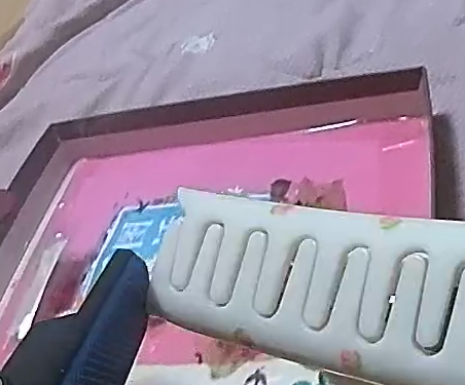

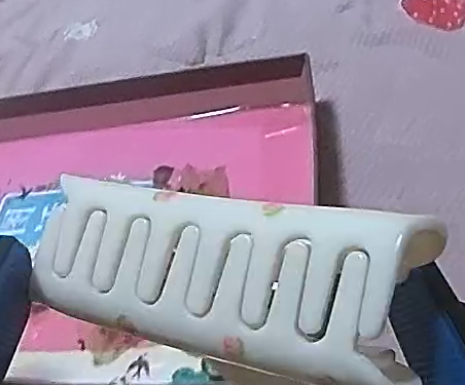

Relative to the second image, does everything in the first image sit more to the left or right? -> right
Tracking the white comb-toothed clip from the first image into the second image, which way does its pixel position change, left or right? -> left
